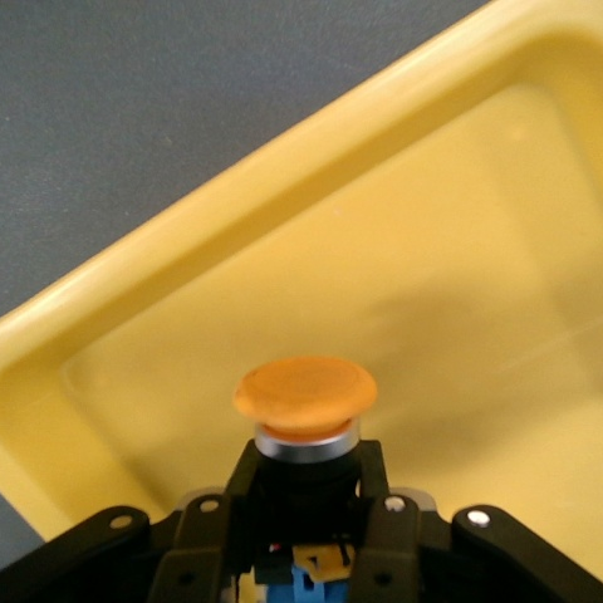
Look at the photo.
Query: Which side of the yellow tray at (498,226) do I nudge, left or right, so it ends up farther from the middle of the image?
Result: Left.
Query: Would lifting the yellow tray at (498,226) straight up in the picture leave it on the right side of the image?
Result: Yes.
